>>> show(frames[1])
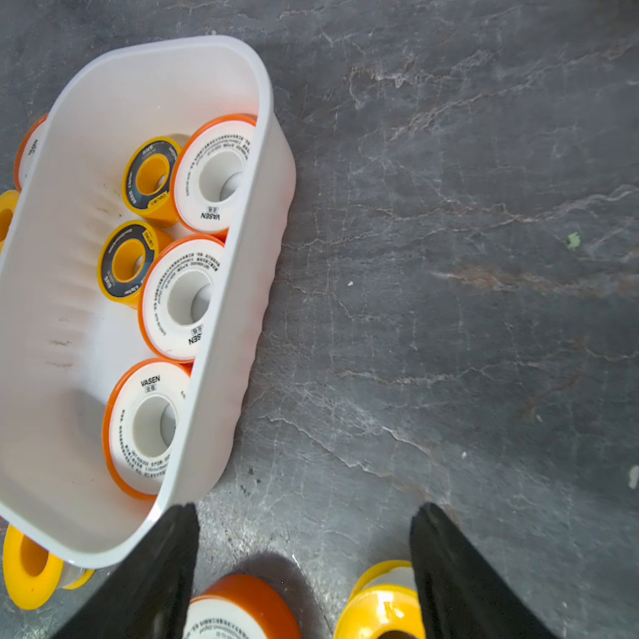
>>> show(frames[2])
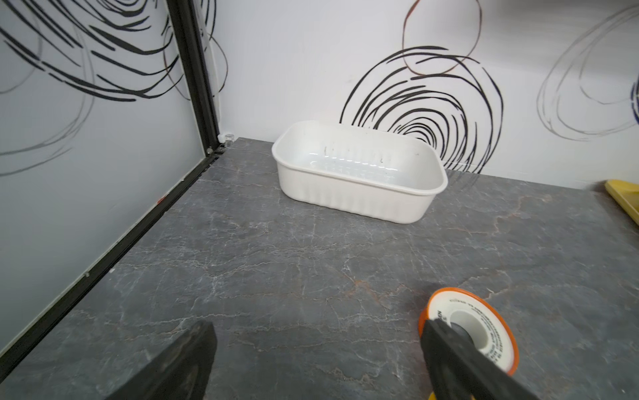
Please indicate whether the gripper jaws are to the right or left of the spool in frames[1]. right
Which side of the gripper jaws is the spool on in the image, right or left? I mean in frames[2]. right
